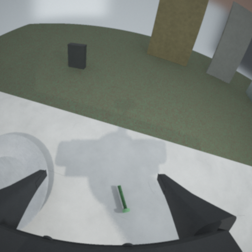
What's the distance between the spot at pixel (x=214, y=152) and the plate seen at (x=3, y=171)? It comes to 1.484 meters.
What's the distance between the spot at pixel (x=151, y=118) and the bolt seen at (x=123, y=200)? It comes to 1.194 meters.
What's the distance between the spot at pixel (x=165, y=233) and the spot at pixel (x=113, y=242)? It comes to 0.082 meters.
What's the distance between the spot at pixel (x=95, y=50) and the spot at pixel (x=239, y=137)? It comes to 2.444 meters.
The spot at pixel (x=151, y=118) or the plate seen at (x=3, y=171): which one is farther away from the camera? The spot at pixel (x=151, y=118) is deeper.
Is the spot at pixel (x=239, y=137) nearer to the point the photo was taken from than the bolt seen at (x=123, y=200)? no
